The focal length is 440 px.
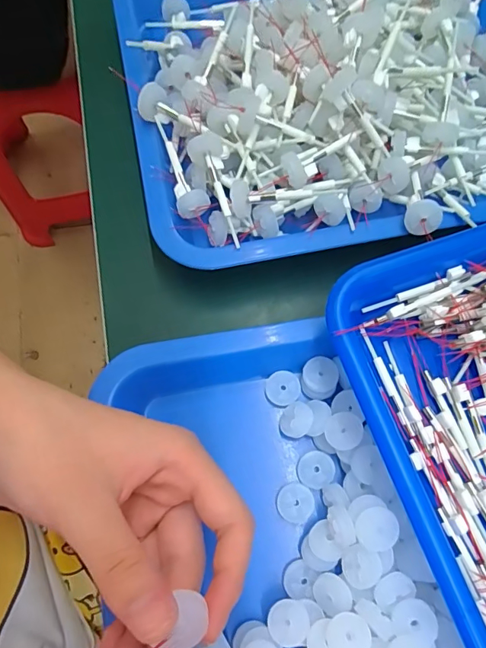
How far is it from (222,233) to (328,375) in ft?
0.366

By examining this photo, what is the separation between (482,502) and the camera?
0.656ft

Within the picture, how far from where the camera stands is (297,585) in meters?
0.223

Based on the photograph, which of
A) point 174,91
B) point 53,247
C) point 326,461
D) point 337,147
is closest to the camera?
point 326,461

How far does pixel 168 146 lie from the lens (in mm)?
302

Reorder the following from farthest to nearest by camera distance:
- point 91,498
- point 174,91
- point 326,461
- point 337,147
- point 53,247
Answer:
point 53,247 > point 174,91 > point 337,147 > point 326,461 > point 91,498

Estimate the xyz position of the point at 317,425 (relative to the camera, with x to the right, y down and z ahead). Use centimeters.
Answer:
(4.4, 5.9, 24.7)

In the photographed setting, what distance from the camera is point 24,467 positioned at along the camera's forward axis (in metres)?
0.161

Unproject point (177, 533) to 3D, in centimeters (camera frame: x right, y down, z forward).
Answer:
(-2.6, 8.8, 17.8)

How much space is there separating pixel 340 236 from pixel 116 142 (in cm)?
18.7

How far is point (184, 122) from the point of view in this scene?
0.298 metres

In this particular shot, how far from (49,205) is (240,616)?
1.033 meters

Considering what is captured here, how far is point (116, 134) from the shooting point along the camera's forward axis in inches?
13.83

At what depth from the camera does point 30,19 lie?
2.255 feet

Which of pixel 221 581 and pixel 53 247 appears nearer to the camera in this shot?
pixel 221 581

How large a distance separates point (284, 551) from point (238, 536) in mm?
87

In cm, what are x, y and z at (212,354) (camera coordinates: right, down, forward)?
(-1.6, 1.9, 25.2)

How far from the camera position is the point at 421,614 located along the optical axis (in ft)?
0.641

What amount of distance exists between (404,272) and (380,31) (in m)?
0.164

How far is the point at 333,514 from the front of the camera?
21.8cm

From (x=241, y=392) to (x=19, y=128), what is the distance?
4.276 ft

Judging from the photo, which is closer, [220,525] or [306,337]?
[220,525]

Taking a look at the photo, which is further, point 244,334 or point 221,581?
point 244,334
